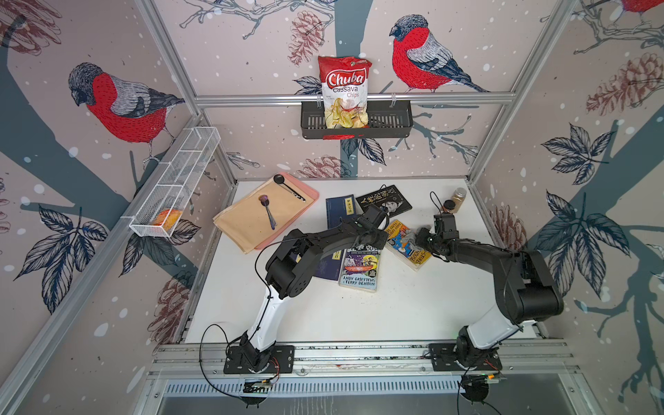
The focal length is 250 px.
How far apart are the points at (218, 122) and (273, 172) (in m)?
0.326
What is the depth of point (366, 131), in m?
0.921
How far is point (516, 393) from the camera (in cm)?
70.3
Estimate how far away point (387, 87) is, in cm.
95.7
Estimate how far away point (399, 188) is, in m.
1.178
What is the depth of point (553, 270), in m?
0.814
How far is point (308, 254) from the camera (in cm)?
54.5
